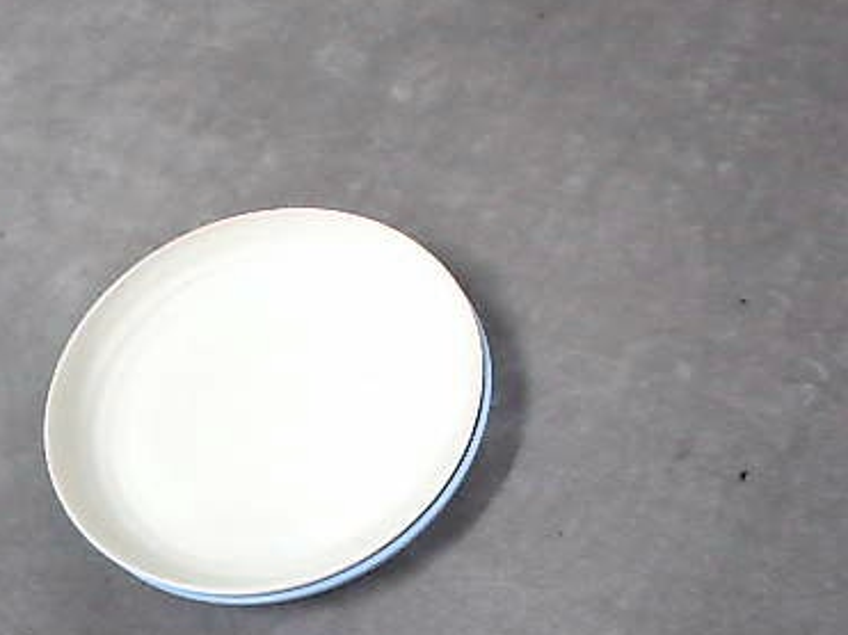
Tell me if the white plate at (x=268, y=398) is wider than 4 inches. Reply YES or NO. YES
